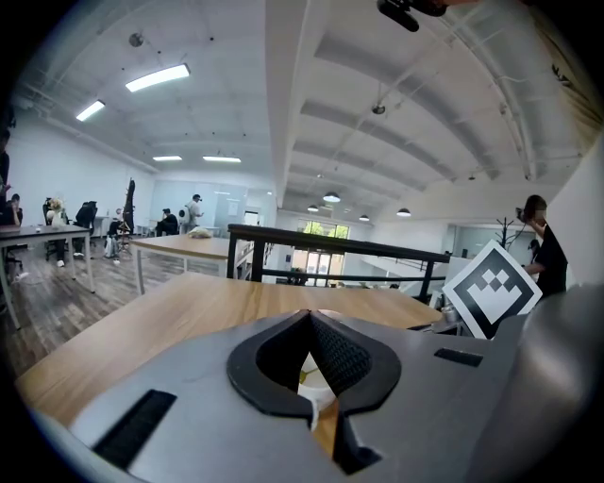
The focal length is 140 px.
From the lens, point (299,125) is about 10.1 ft away.
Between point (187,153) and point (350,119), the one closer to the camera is point (350,119).
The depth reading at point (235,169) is 15.4 ft.
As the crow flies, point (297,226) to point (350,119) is 14.9 ft.
